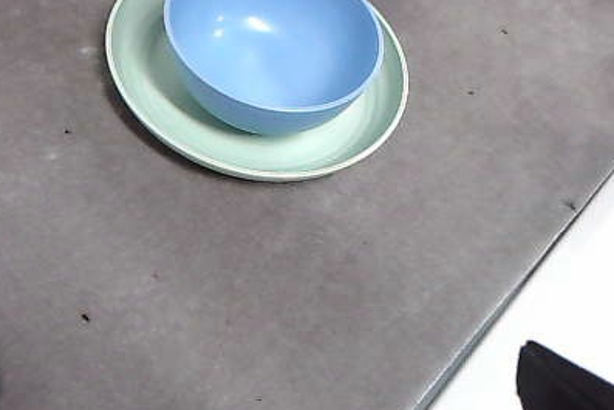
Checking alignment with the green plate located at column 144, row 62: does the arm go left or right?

Left.

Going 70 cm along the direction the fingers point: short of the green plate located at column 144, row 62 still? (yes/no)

No.

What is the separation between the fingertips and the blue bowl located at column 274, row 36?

40.0 cm.

